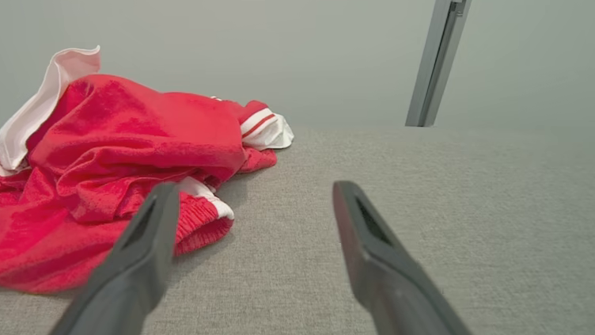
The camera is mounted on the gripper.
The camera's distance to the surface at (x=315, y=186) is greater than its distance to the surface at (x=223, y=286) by 109 mm.
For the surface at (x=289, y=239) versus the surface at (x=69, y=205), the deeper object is the surface at (x=289, y=239).
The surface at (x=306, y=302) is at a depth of 242 mm.
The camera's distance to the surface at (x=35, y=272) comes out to 217 mm.
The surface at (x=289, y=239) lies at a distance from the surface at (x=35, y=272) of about 168 mm.
